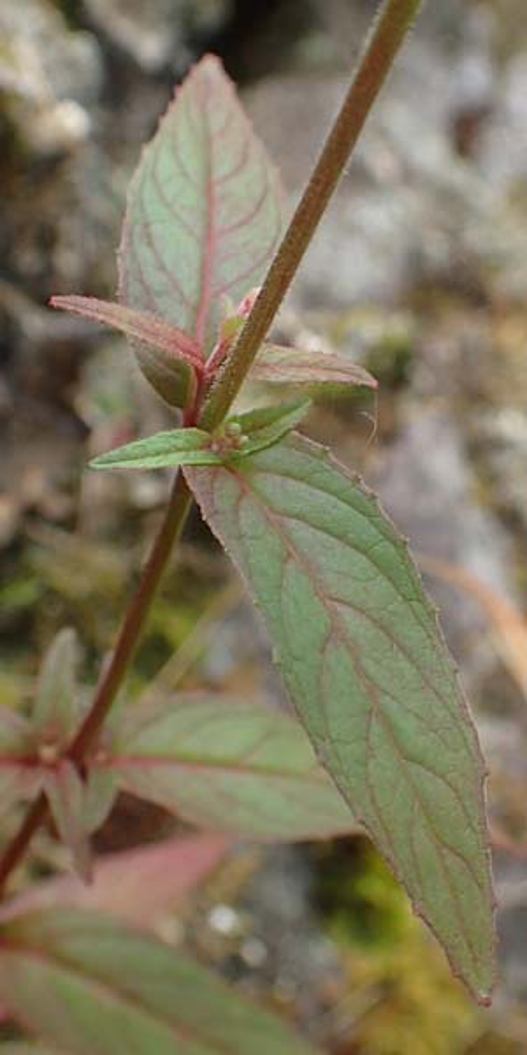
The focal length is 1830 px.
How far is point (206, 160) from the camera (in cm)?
17.7
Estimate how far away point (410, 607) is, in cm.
14.9
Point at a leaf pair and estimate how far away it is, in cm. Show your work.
Position in the image: (311, 537)
Opposite edges: (164, 122), (480, 994)
Size in pixels = √((480 - 164)² + (994 - 122)²) = 927 px
Physical size ≈ 7.6 cm
Distance = focal length · physical size / size in pixels = 1830 · 7.6 / 927 = 15.0 cm
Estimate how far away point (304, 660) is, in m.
0.148
